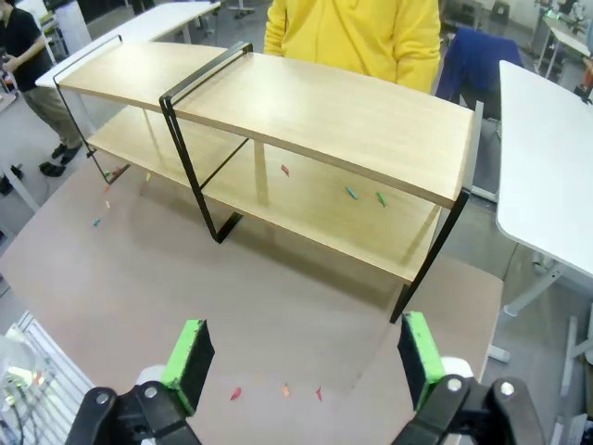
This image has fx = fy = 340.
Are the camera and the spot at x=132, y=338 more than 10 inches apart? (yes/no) Yes
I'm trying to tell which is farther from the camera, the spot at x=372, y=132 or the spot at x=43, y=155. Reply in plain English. Ranking the spot at x=372, y=132 and the spot at x=43, y=155 by depth, the farther comes out as the spot at x=43, y=155.
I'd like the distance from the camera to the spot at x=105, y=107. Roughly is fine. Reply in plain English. The depth of the spot at x=105, y=107 is 82 inches.
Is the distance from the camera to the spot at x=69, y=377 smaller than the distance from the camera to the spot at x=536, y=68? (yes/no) Yes
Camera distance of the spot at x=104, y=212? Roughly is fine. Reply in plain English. The distance between the camera and the spot at x=104, y=212 comes out to 30 inches.
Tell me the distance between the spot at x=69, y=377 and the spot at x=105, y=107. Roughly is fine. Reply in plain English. Measured point to point, the spot at x=69, y=377 and the spot at x=105, y=107 are 83 inches apart.
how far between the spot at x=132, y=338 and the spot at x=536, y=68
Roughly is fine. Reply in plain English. The direct distance between the spot at x=132, y=338 and the spot at x=536, y=68 works out to 154 inches.
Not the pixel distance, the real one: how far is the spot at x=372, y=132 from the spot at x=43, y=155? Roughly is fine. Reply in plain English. The Euclidean distance from the spot at x=372, y=132 to the spot at x=43, y=155 measures 111 inches.
